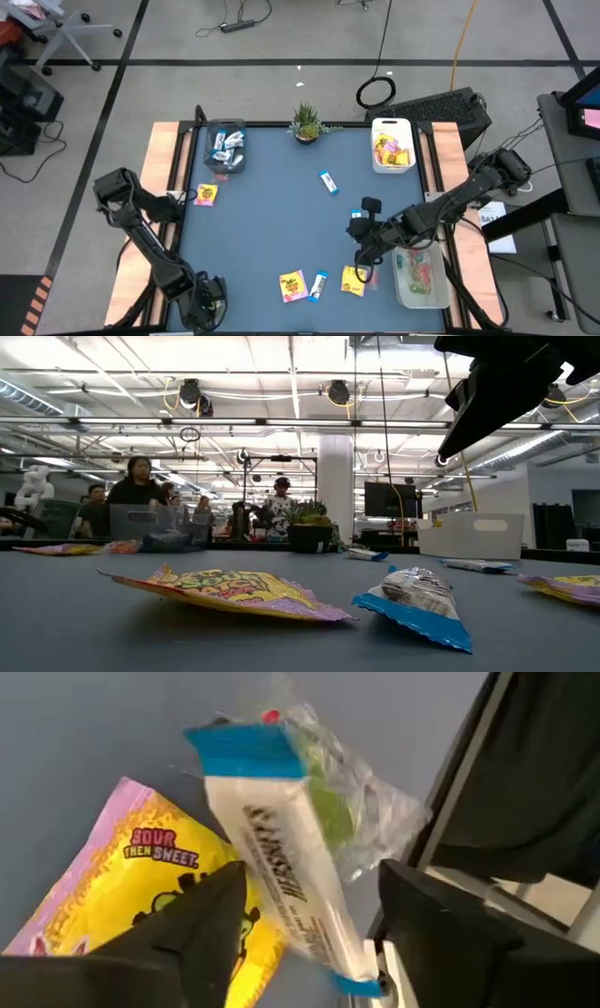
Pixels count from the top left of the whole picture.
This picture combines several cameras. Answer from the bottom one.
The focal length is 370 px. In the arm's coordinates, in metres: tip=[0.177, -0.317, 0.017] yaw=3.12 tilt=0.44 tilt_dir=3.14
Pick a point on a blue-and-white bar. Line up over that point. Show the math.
Blue-and-white bar: at (288, 853)
Where the gripper would land: (308, 880)
Gap right in the image ~ -0.014 m
Gap up in the image ~ 0.017 m
Image right, in the arm's axes = (cos(yaw), sin(yaw)) = (cos(3.12), sin(3.12)) = (-1.000, 0.022)
Image up, in the arm's axes = (-sin(yaw), cos(yaw)) = (-0.022, -1.000)
Move = gap right * image right + gap up * image up = -0.014 * (-1.000, 0.022) + 0.017 * (-0.022, -1.000) = (0.014, -0.017) m
Target = tip + move = (0.177, -0.317) + (0.014, -0.017) = (0.191, -0.334) m
Length of the move = sqrt(0.014**2 + (-0.017)**2) = 0.022 m
Lined up before moving (within 0.02 m)? 0.022 >= 0.02, so no
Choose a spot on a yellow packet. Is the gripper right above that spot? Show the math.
Yellow packet: at (124, 891)
Where the gripper would land: (308, 880)
Gap right in the image ~ -0.050 m
Gap up in the image ~ 0.007 m, after correcting for the viewing angle (in raw pixels, the point is below the landing spot)
Image right, in the arm's axes = (cos(yaw), sin(yaw)) = (cos(3.12), sin(3.12)) = (-1.000, 0.022)
Image up, in the arm's axes = (-sin(yaw), cos(yaw)) = (-0.022, -1.000)
Move = gap right * image right + gap up * image up = -0.050 * (-1.000, 0.022) + 0.007 * (-0.022, -1.000) = (0.050, -0.008) m
Target = tip + move = (0.177, -0.317) + (0.050, -0.008) = (0.227, -0.325) m
Length of the move = sqrt(0.050**2 + (-0.008)**2) = 0.051 m
Lined up (within 0.02 m)? 0.051 >= 0.02, so no
